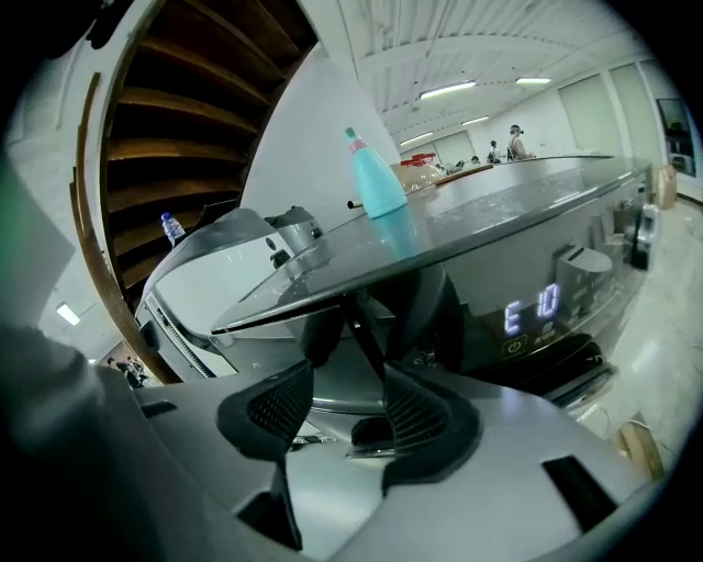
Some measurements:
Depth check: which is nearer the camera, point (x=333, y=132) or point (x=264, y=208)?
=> Going with point (x=333, y=132).
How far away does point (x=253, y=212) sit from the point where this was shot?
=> Maybe 56.3 cm.
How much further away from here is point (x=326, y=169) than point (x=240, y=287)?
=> Looks like 91.5 cm.
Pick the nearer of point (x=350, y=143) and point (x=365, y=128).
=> Point (x=350, y=143), by the look of it.
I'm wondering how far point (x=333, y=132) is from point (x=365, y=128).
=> Somewhere around 28.0 cm.
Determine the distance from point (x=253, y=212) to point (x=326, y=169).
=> Straight line: 103.8 cm.
